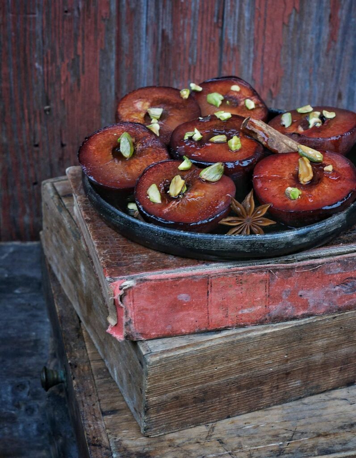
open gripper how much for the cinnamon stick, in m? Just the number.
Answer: 0.01
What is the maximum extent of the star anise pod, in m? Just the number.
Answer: 0.03
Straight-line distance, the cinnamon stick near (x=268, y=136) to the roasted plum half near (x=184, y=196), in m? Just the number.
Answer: 0.07
